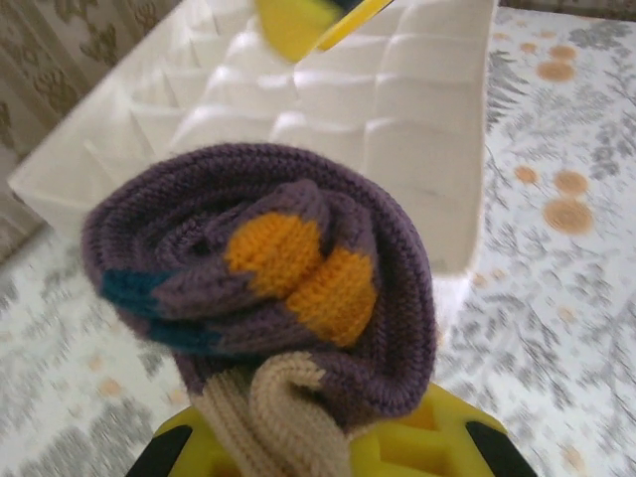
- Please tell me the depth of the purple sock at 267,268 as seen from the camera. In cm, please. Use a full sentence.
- The distance from the camera to the purple sock at 267,268 is 5.5 cm.
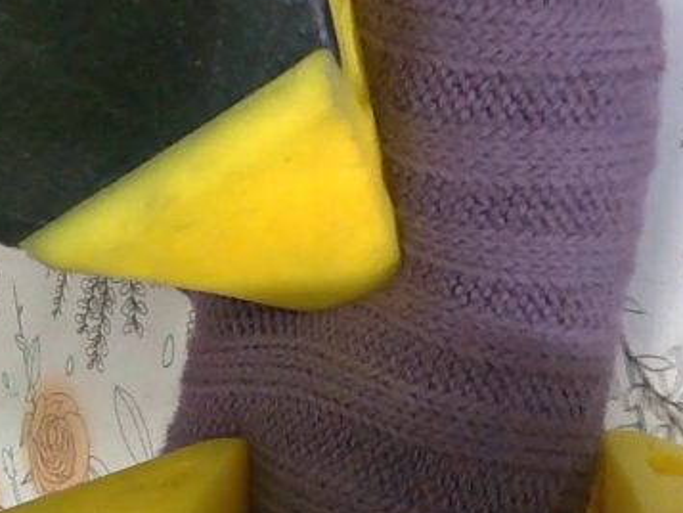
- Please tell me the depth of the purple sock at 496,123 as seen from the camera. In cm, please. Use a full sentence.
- The distance from the camera to the purple sock at 496,123 is 7.7 cm.
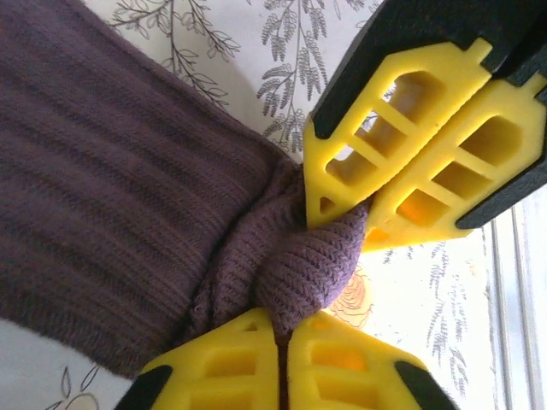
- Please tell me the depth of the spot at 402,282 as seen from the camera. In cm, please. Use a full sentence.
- The distance from the camera to the spot at 402,282 is 15.7 cm.
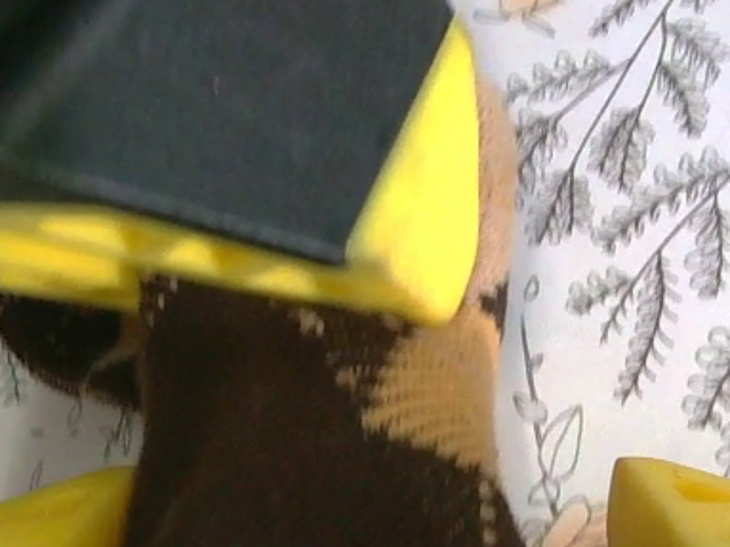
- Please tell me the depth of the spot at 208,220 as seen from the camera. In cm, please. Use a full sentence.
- The distance from the camera to the spot at 208,220 is 6.5 cm.
